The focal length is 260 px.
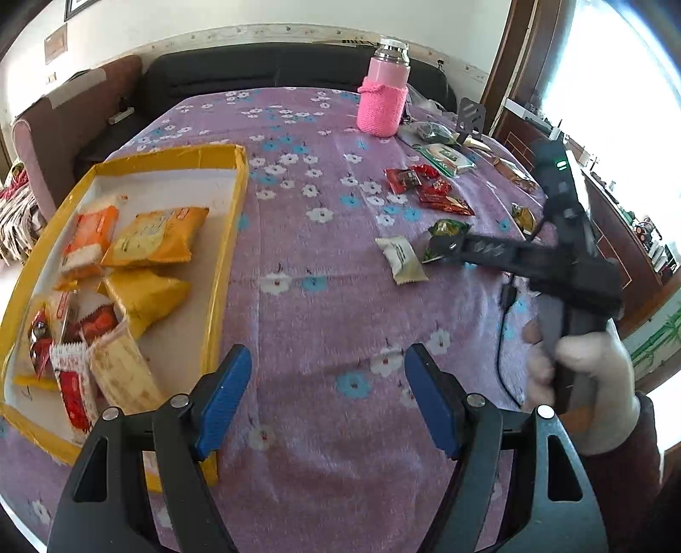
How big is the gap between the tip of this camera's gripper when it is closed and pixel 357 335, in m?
0.063

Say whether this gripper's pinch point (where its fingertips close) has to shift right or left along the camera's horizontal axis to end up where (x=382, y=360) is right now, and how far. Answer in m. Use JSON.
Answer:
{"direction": "right", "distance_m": 0.040}

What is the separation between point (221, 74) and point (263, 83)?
0.245 metres

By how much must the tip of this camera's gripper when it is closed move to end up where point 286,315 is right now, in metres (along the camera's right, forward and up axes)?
(-0.030, 0.060, 0.008)

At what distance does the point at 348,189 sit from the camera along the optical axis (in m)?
0.293

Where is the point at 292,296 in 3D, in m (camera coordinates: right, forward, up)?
(-0.027, 0.201, -0.014)

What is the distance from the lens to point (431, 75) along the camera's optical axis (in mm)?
1067

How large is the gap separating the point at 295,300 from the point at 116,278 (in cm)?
14.4

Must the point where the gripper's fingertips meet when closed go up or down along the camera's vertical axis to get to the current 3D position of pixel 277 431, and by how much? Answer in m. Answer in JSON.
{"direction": "down", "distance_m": 0.059}

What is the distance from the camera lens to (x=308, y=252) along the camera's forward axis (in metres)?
0.230

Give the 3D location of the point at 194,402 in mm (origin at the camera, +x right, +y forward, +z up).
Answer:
(-45, 73, -41)

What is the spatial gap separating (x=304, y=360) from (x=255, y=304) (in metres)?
0.057

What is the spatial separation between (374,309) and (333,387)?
71 mm

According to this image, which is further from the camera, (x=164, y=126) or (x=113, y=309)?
(x=164, y=126)

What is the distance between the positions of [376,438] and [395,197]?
25.9 centimetres

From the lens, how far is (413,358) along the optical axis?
104mm

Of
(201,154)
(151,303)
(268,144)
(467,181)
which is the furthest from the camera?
(467,181)

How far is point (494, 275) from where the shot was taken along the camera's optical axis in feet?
0.819

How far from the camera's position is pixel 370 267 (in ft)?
0.753

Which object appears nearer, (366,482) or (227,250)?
(366,482)

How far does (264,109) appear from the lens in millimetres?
439

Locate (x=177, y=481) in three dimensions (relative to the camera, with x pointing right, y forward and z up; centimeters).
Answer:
(-3.6, 4.1, -4.9)

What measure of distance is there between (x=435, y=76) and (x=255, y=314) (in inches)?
63.59

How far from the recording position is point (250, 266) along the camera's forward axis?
21.2 cm

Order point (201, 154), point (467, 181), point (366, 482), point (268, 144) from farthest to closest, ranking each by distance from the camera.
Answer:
point (467, 181)
point (268, 144)
point (201, 154)
point (366, 482)

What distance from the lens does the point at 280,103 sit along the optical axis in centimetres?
46.5

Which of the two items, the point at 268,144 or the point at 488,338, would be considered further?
the point at 268,144
